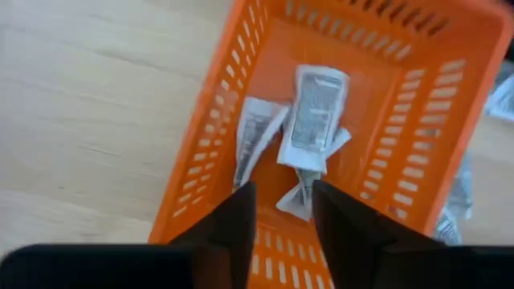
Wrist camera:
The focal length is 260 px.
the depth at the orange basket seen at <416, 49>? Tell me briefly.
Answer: Close to 13.9 centimetres.
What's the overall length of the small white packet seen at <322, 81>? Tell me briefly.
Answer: Around 5.9 centimetres long.
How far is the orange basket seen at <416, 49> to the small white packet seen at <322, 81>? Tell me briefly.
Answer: Around 5.2 centimetres.
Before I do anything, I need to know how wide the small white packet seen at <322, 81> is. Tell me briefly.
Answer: Somewhere near 2.7 centimetres.
